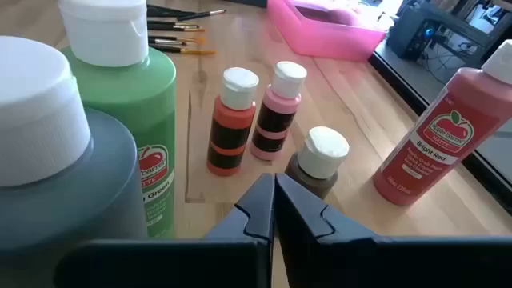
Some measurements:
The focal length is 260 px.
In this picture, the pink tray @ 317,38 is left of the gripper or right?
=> For the pink tray @ 317,38, it's right.
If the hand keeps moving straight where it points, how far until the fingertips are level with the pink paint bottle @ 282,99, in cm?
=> 12.8 centimeters or so.
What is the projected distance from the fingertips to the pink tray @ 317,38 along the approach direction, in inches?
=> It's 15.9 inches.
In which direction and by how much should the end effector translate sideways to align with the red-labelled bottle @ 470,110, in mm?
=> 151 millimeters right, roughly.
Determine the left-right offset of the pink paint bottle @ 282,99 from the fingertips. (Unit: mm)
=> 13 millimeters right, more or less.
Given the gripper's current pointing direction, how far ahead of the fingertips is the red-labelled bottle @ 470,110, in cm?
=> 9.3 centimeters from the fingertips.
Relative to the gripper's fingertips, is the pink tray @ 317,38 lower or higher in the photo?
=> In the photo, the pink tray @ 317,38 appears higher than the gripper's fingertips.
